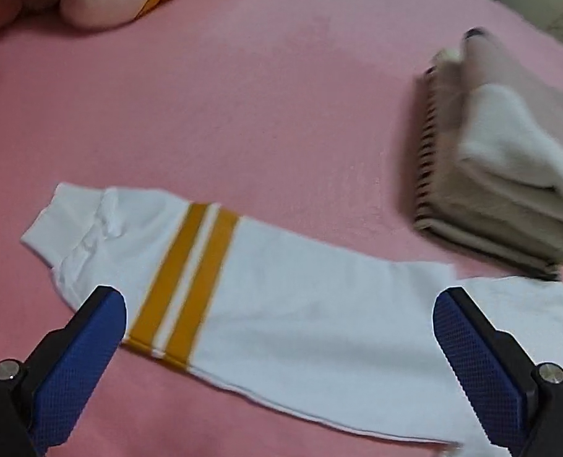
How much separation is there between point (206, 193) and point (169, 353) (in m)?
0.168

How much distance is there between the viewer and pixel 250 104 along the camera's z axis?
1.534 ft

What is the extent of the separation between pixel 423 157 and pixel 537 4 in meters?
1.902

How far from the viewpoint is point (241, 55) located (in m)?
0.517

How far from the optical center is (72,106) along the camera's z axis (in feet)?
1.259

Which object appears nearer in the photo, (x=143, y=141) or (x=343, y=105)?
(x=143, y=141)

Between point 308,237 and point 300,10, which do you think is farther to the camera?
point 300,10

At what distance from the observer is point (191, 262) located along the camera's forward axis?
1.037ft

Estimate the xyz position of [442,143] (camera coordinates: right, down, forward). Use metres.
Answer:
(0.191, -0.096, 0.416)

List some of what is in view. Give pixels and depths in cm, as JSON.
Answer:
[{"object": "bed", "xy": [214, 87], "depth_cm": 46.6}, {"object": "cuff", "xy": [60, 222], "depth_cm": 30.0}]

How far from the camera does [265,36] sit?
1.855 feet

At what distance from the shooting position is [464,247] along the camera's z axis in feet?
1.359

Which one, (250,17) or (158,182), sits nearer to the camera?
(158,182)

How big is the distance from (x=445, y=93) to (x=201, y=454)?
1.649 ft

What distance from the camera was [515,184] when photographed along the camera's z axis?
0.342 meters

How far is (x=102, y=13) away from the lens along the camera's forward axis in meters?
0.435

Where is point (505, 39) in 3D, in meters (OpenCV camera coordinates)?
(0.705, -0.567, 0.933)

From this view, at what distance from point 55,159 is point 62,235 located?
10.1 cm
